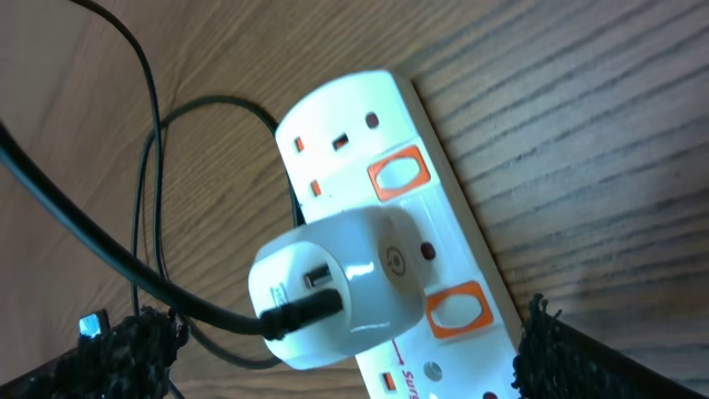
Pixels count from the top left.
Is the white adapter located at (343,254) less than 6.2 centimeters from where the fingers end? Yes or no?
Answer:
yes
